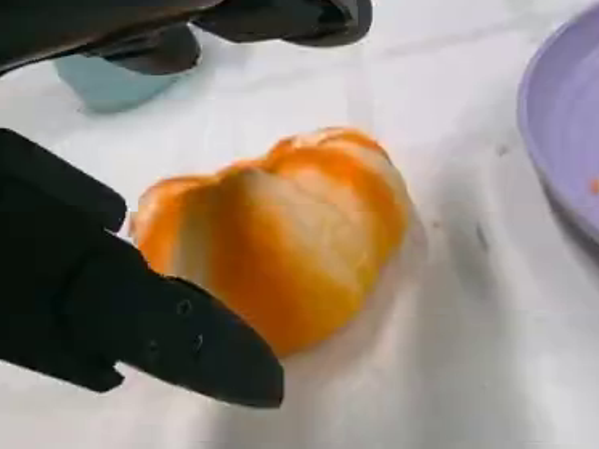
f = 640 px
- What's the distance from my viewpoint to the spot at pixel (370, 284) (centimeters)?
- 20.9 cm
- How far does the spot at pixel (508, 427) lie from the point of view of this shot (centimeters)?
- 17.9 cm
- Next, the distance between the bread seen at (281, 233) and the spot at pixel (508, 427). Measure in centimeters.
- 8.0 cm
- By how much does the camera's distance to the spot at pixel (453, 48) exceed its distance to the spot at pixel (538, 443) (centimeters)?
- 14.9 cm
- depth from camera for the bread seen at (281, 233)
Measure in centimeters.
- 18.8 cm
- quick q: the spot at pixel (522, 351) farther from cam than the spot at pixel (464, 140)? (yes/no)
- No
